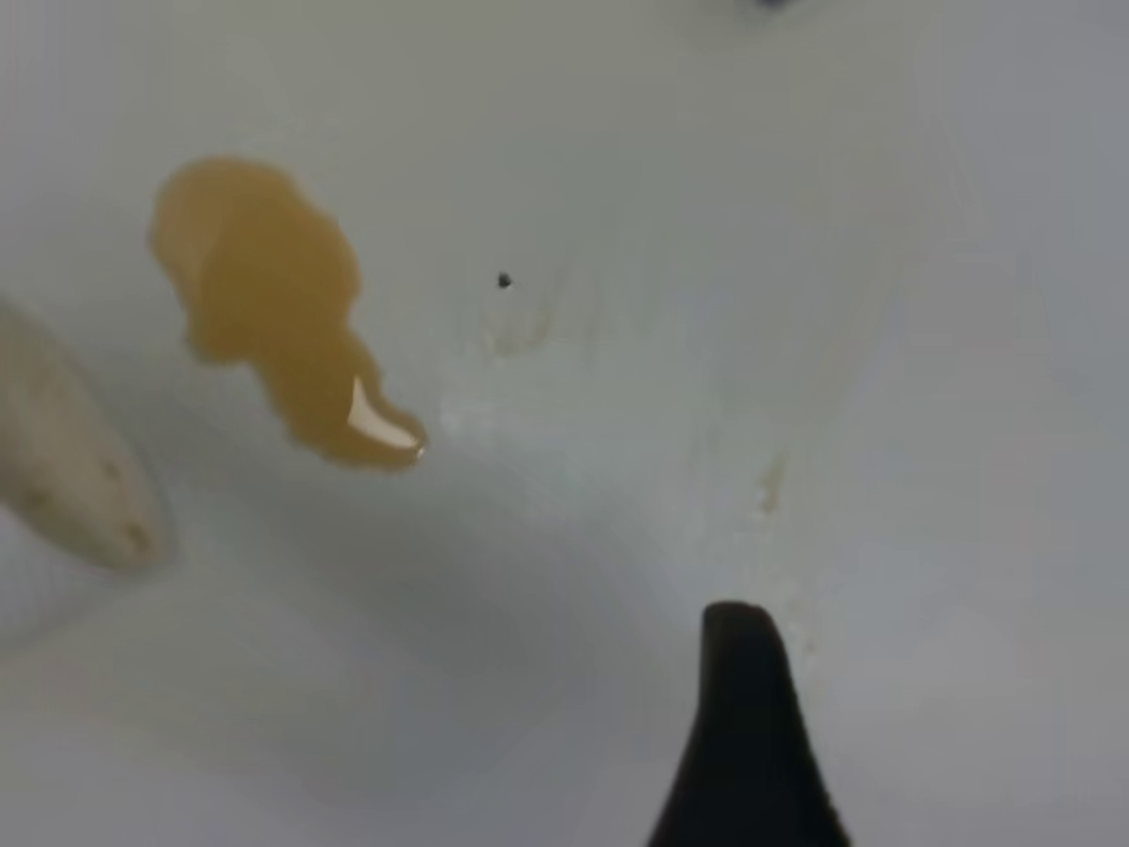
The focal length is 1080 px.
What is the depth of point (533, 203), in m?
0.316
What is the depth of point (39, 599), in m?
0.288
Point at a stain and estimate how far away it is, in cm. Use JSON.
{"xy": [260, 265], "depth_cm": 30.7}
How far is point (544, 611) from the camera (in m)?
0.305
